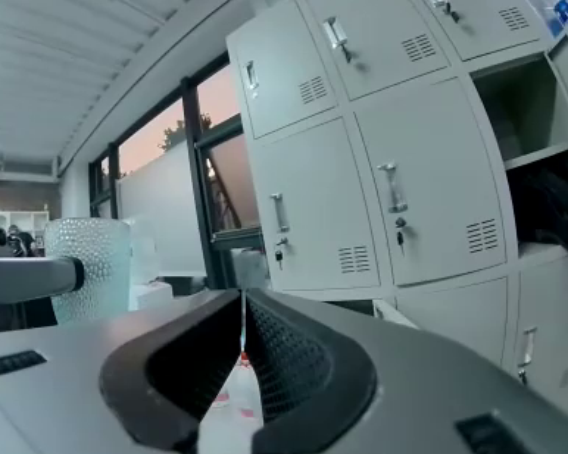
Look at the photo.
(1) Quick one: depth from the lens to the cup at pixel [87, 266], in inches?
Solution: Close to 5 inches.
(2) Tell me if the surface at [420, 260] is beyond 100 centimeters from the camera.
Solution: No.
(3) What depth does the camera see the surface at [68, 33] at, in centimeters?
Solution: Looks like 80 centimeters.
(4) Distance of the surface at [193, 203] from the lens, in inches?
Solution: It's about 68 inches away.
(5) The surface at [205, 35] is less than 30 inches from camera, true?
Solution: No.
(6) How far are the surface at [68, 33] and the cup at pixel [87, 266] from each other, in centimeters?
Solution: Straight line: 223 centimeters.
